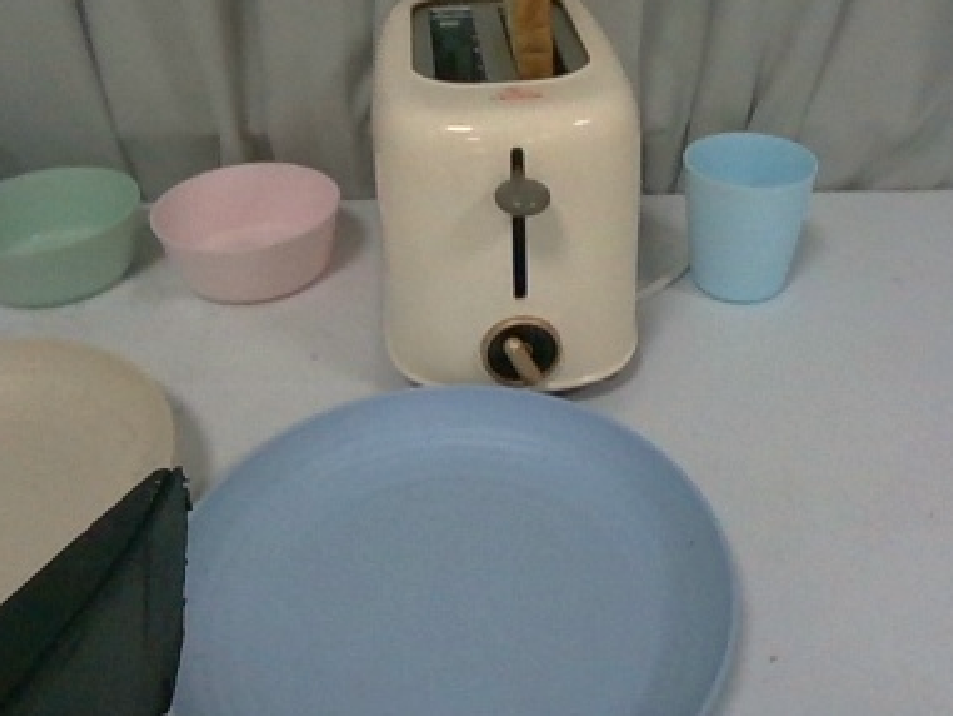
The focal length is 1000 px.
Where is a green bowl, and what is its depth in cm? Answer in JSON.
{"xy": [78, 246], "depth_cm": 60.3}
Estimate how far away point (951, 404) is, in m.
0.517
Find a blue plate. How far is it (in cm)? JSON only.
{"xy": [461, 592], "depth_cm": 41.3}
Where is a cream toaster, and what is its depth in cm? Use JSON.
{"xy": [506, 171], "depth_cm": 45.0}
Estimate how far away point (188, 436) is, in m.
0.511
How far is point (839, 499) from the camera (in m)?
0.459
